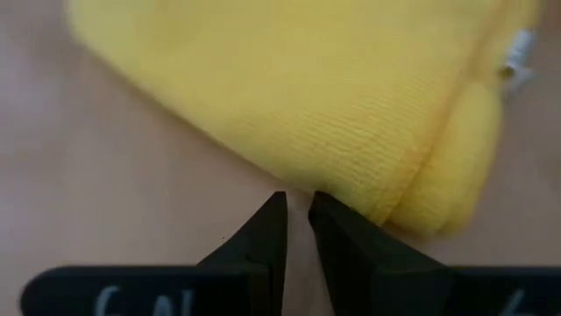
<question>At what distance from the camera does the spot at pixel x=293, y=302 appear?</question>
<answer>0.089 m.</answer>
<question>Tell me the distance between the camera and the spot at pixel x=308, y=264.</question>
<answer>0.091 m.</answer>
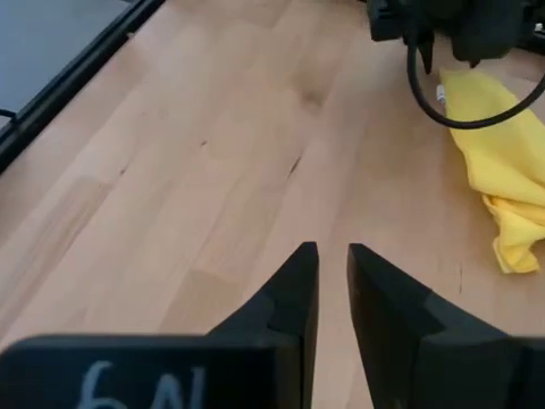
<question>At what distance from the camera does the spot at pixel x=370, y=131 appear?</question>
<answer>0.365 m.</answer>
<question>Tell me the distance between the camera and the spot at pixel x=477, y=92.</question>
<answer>0.362 m.</answer>
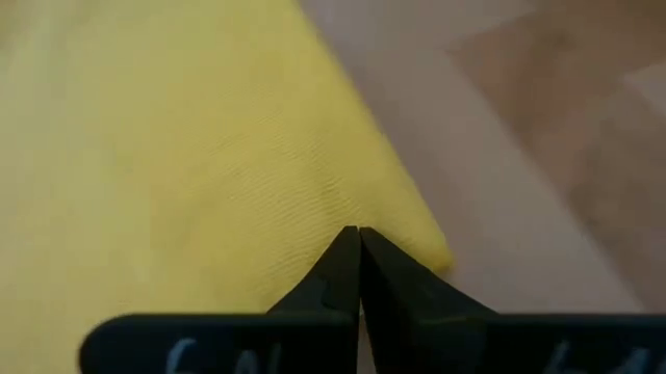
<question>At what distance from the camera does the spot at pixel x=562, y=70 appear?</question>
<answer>0.131 m.</answer>
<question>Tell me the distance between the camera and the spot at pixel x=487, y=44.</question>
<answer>0.145 m.</answer>
